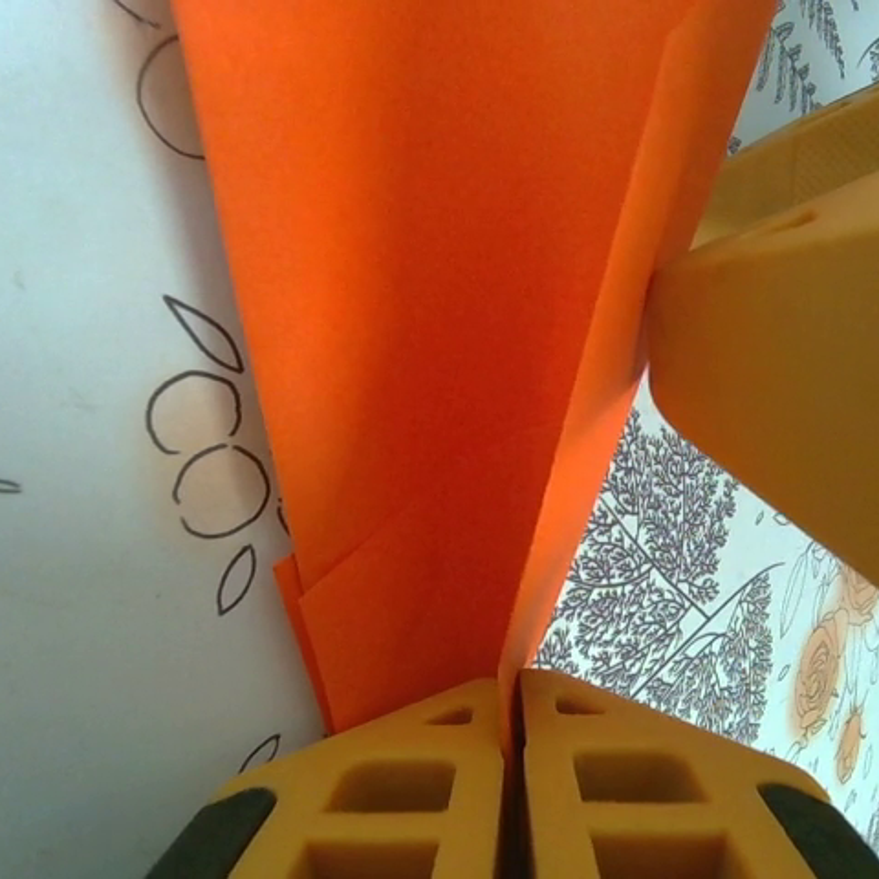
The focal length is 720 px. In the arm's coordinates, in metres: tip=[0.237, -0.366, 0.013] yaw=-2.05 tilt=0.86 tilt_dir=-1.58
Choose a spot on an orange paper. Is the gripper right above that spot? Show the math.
Orange paper: pixel (434, 277)
Spot straight below the gripper: (483, 694)
Error right in the image ~ -0.013 m
Error up in the image ~ 0.054 m
Image right, in the arm's axes = (cos(yaw), sin(yaw)) = (cos(-2.05), sin(-2.05)) = (-0.461, -0.887)
Image up, in the arm's axes = (-sin(yaw), cos(yaw)) = (0.887, -0.461)
Move = error right * image right + error up * image up = -0.013 * (-0.461, -0.887) + 0.054 * (0.887, -0.461) = (0.054, -0.013) m
Goal = tip + move = (0.237, -0.366) + (0.054, -0.013) = (0.291, -0.379) m
Length of the move = sqrt(0.054**2 + (-0.013)**2) = 0.056 m
Lined up (within 0.02 m)? 0.056 >= 0.02, so no
